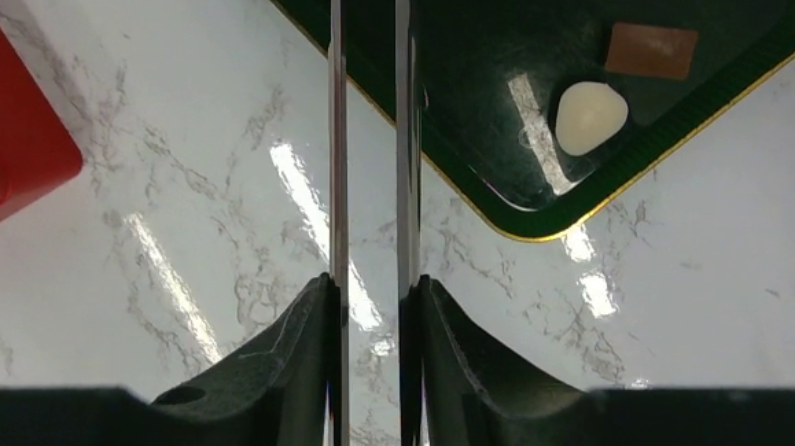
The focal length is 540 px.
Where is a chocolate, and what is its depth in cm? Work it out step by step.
Position in the image: (651, 51)
Opposite edges: (610, 46), (692, 56)
Apparent size = √((692 - 610)² + (56 - 46)²) = 83 px
True size ≈ 3.5 cm
Depth = focal length · true size / apparent size = 540 · 3.5 / 83 = 22.8 cm
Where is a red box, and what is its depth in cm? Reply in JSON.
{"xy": [4, 125], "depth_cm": 27.9}
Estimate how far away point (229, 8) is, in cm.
28.1
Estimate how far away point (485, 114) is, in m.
0.273
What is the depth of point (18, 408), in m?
0.034
